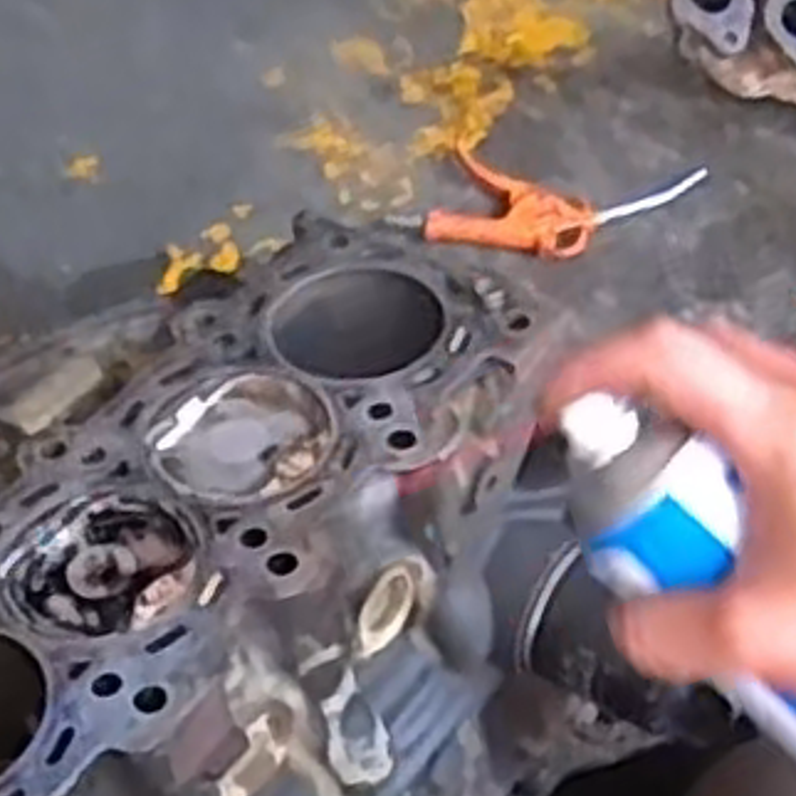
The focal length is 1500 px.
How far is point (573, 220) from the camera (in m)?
1.10
